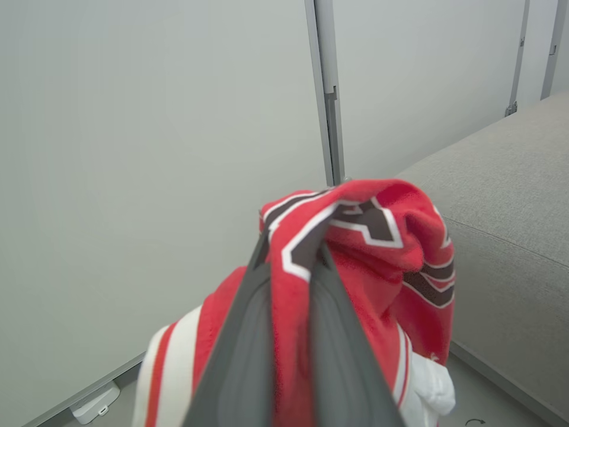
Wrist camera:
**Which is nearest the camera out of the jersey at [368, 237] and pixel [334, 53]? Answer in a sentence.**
I'd say the jersey at [368, 237].

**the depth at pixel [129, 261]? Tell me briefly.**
Looks like 0.583 meters.

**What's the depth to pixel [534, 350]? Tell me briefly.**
Roughly 0.361 meters.

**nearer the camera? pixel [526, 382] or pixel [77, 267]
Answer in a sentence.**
It looks like pixel [526, 382] is nearer.

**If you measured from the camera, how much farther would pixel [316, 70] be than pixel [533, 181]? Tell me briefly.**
Estimated 0.243 meters.

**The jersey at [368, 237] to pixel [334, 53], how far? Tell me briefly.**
Straight line: 0.710 meters.

